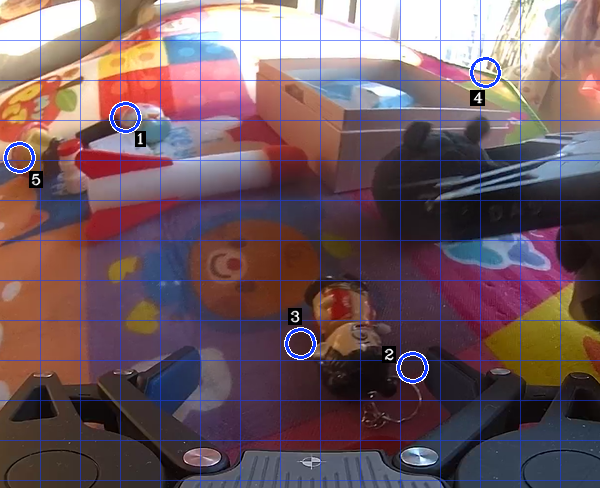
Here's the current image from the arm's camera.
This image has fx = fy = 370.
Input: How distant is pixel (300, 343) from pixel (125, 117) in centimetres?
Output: Straight line: 29.6 cm.
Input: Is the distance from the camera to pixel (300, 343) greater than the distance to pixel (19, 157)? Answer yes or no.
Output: No
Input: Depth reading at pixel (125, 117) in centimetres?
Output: Estimated at 33.0 cm.
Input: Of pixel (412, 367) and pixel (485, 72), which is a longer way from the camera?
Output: Farther: pixel (485, 72)
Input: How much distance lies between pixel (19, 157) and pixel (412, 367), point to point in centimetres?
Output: approx 36.3 cm
